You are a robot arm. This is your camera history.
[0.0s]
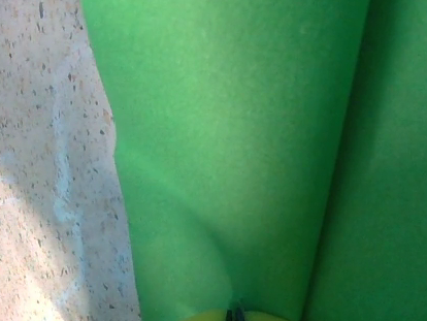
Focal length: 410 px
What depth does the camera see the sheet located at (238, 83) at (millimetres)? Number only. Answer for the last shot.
83
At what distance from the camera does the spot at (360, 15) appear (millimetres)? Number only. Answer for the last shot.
66
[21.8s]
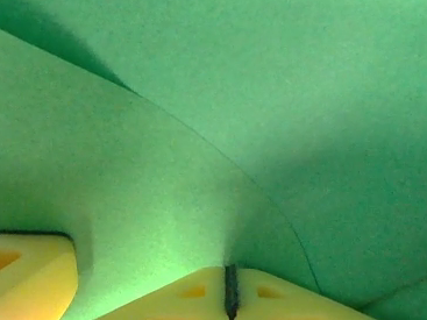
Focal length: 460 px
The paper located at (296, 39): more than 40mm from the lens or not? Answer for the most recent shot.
Yes.
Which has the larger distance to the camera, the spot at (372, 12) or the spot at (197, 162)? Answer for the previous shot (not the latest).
spot at (197, 162)
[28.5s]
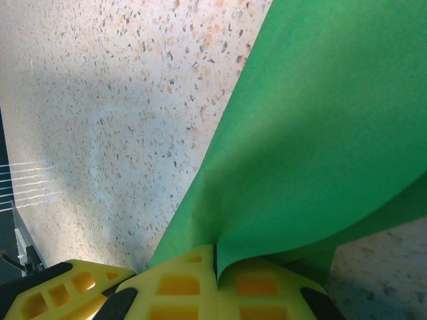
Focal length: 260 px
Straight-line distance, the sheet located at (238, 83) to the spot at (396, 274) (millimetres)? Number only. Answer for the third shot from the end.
47
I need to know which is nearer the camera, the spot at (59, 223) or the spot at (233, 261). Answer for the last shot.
spot at (233, 261)
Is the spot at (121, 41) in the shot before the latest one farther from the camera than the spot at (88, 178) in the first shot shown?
No.
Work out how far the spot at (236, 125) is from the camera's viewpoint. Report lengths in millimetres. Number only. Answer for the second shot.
79
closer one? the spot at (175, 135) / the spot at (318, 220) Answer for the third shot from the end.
spot at (318, 220)
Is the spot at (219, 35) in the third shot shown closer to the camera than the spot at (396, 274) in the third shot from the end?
No.
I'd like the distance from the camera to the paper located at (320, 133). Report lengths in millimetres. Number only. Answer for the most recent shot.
61
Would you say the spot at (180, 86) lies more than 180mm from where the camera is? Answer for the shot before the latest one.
No.
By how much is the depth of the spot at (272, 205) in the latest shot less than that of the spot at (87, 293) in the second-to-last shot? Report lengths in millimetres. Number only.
23
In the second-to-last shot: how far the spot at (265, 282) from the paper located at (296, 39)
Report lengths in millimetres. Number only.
43
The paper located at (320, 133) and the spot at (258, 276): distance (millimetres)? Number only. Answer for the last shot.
41
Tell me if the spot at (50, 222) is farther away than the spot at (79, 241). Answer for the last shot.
Yes.
